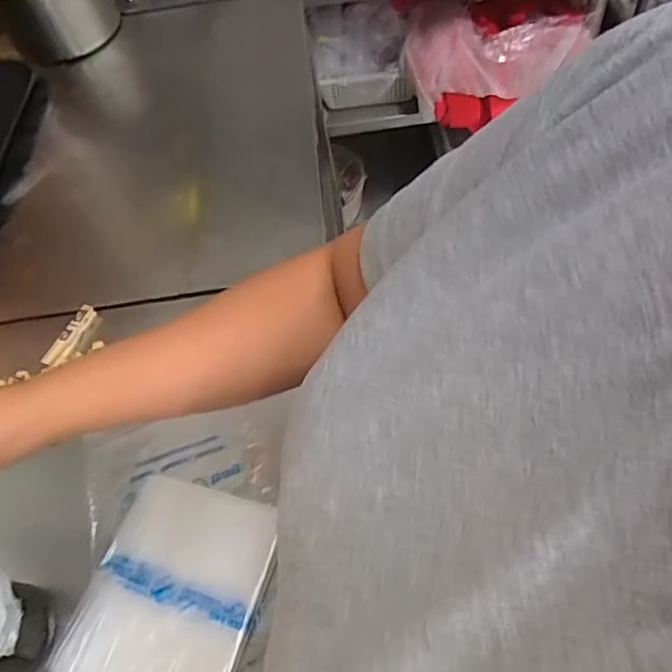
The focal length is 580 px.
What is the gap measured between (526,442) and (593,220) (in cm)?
8.1

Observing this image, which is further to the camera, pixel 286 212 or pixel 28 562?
pixel 28 562

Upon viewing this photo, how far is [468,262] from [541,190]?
0.137ft

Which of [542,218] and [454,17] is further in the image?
[454,17]

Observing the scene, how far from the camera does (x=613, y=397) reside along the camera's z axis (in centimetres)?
17.7

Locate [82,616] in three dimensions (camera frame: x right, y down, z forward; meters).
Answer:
(-0.196, 0.218, 0.492)

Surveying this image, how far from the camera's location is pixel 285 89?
48.22 inches

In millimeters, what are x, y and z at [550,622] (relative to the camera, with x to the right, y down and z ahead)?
(64, 85, 175)

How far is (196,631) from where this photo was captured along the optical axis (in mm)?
472

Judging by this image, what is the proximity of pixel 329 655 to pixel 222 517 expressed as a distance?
30.6cm

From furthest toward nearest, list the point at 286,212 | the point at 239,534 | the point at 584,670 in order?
the point at 286,212 → the point at 239,534 → the point at 584,670

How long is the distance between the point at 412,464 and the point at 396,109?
1188 millimetres

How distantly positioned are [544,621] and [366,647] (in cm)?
6.6

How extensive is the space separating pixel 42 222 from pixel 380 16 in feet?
2.493

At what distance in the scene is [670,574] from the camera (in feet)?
0.501

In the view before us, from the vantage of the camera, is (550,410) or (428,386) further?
(428,386)

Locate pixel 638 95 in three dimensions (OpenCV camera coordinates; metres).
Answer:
(0.106, -0.084, 0.190)

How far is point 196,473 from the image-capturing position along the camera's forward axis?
551 mm

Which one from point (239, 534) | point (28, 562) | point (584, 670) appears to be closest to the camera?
point (584, 670)

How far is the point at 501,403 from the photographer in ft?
0.670

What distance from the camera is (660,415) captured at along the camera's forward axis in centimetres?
16.4

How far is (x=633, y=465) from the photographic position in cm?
16.4

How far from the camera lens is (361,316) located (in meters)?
0.273
